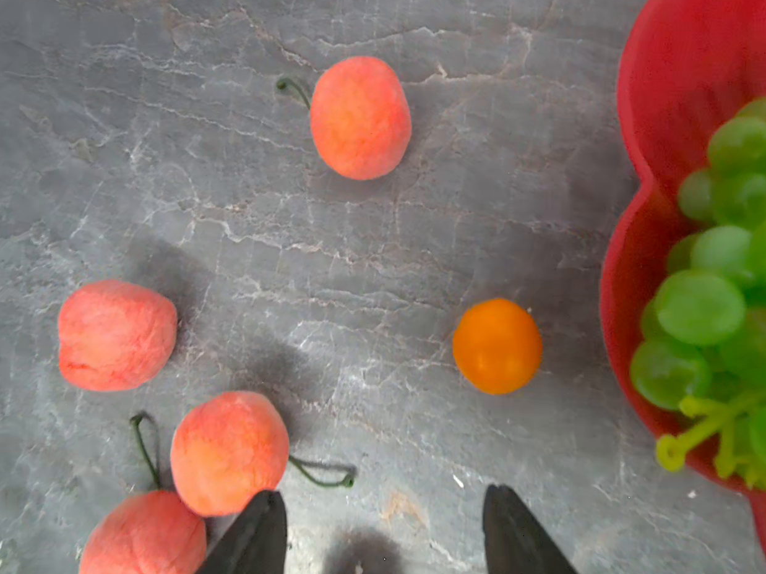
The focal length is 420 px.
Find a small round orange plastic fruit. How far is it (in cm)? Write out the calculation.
Pixel: (496, 337)
Edges: (466, 377), (529, 314)
Apparent size = √((529 - 466)² + (377 - 314)²) = 89 px
Actual size ≈ 3.1 cm
Depth = focal length · actual size / apparent size = 420 · 3.1 / 89 = 14.6 cm
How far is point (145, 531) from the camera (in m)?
0.148
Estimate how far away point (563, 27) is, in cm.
18.6
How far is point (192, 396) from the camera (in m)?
0.185
